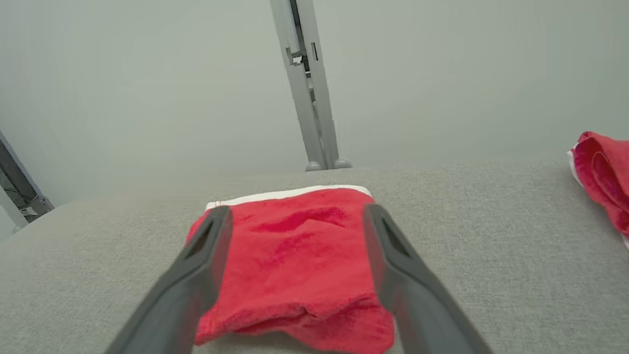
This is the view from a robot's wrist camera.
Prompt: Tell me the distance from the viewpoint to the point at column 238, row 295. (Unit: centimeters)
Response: 22.5 centimetres

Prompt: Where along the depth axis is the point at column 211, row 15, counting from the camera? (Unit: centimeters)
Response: 69.0 centimetres

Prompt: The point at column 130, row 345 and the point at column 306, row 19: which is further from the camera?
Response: the point at column 306, row 19

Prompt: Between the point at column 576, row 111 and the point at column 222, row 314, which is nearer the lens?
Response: the point at column 222, row 314

